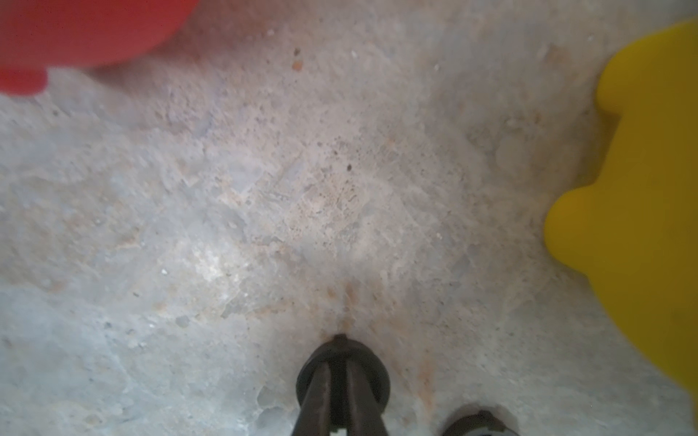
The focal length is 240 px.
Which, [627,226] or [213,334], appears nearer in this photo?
[627,226]

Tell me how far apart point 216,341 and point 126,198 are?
0.059 m

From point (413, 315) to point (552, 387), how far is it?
0.070m

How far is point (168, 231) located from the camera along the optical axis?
0.292 ft

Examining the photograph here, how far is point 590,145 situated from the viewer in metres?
0.090

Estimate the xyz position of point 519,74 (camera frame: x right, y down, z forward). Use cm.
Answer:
(6.4, -5.1, 8.6)

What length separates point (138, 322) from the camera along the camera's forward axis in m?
0.094

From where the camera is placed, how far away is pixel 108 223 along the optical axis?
0.288ft

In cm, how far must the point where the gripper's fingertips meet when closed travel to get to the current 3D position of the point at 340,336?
1.2

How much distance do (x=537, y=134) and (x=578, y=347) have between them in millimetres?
84

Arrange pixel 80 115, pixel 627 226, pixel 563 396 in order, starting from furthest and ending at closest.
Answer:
pixel 563 396 → pixel 80 115 → pixel 627 226

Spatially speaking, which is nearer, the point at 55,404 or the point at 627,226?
the point at 627,226

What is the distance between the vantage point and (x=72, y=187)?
3.36 inches

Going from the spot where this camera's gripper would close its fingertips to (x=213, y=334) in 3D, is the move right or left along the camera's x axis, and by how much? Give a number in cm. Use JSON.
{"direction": "left", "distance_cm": 4.9}

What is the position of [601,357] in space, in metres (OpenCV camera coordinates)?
(0.111, 0.050, 0.103)

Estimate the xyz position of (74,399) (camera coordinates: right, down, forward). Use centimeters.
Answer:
(-10.5, 6.2, 9.7)

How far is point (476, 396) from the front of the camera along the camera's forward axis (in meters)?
0.104

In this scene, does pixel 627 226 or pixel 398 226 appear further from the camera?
pixel 398 226

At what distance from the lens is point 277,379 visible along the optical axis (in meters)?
0.100

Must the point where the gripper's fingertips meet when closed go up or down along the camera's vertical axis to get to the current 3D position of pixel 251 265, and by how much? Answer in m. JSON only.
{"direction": "up", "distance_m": 0.039}

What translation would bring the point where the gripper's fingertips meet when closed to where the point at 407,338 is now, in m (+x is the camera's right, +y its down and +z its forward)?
(0.028, -0.010, 0.004)

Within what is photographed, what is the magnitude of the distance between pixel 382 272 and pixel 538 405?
0.090 meters

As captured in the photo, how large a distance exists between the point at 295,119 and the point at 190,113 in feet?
0.116

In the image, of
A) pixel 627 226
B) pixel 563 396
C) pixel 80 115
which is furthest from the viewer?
pixel 563 396

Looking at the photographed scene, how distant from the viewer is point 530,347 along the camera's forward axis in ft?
0.333

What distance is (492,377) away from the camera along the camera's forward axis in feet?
0.338
